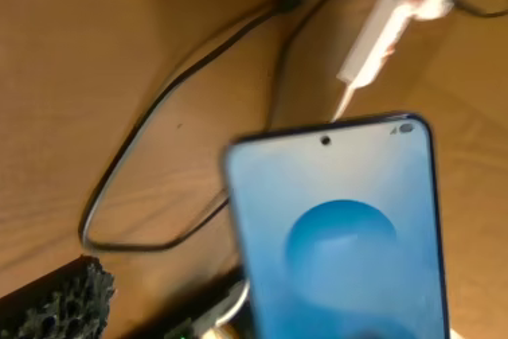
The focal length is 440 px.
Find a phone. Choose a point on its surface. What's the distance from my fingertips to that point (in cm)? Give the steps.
Where the fingertips would meet: pixel (313, 284), depth: about 9.5 cm
Phone: pixel (333, 182), depth: about 14.9 cm
Forward = object depth - fingertip depth = 14.9 - 9.5 = 5.4 cm
Right of the fingertips: about 0.6 cm
Down from the fingertips: about -1.6 cm
Straight-line distance = sqrt(forward^2 + right^2 + down^2) = sqrt(5.4^2 + 0.6^2 + (-1.6)^2) = 5.7 cm
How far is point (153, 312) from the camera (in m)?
0.477
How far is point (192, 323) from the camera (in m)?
0.521
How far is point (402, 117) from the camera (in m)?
0.149
